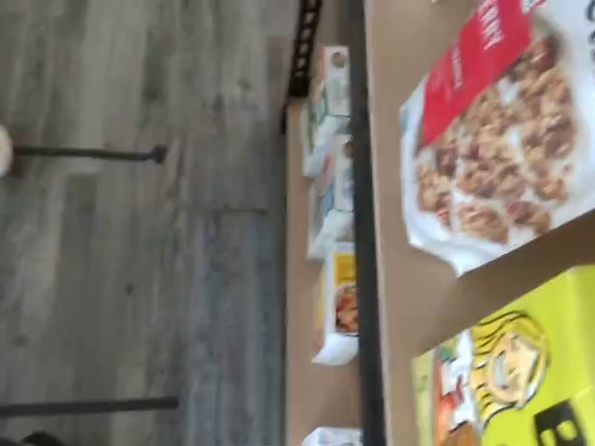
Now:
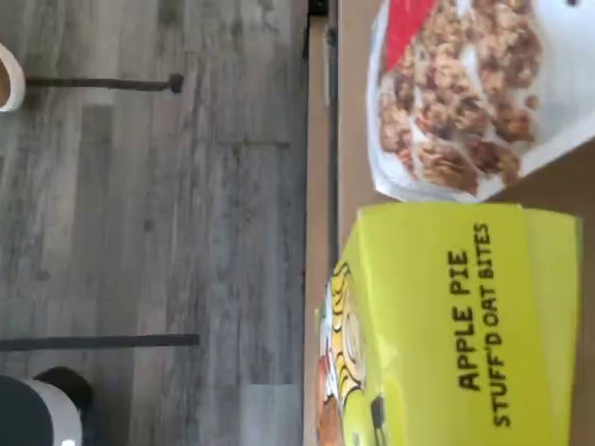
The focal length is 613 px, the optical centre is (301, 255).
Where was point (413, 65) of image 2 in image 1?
[456, 141]
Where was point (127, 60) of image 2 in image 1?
[111, 132]
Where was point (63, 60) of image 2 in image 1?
[48, 131]
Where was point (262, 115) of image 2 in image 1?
[242, 186]
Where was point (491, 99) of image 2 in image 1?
[532, 167]
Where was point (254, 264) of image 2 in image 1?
[234, 327]
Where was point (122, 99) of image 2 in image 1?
[106, 168]
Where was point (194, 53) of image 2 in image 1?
[177, 127]
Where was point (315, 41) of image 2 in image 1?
[293, 119]
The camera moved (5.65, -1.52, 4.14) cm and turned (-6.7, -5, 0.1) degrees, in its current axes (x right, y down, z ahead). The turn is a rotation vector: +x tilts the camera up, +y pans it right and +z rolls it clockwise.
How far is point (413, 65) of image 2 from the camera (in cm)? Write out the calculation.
In image 1: (456, 141)
Lens distortion: small
With the camera's turn undone = (456, 141) rotated by (6.7, 5, -0.1) degrees = (520, 60)
Shift in x = 520 - 413 = 107 px
Pixels from centre = 520 - 301 = 219 px
Depth = (focal length * move right - pixels from centre * move ahead) / shift = (613 * 5.65 - 219 * 4.14) / 107 = (3463.45 - 906.66) / 107 = 2556.79 / 107 = 23.9 cm
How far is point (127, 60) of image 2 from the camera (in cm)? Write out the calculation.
In image 1: (111, 132)
Lens distortion: small
With the camera's turn undone = (111, 132) rotated by (6.7, 5, -0.1) degrees = (163, 59)
Shift in x = 163 - 127 = 36 px
Pixels from centre = 163 - 301 = -138 px
Depth = (focal length * move right - pixels from centre * move ahead) / shift = (613 * 5.65 - (-138) * 4.14) / 36 = (3463.45 - (-571.32)) / 36 = 4034.77 / 36 = 112.1 cm
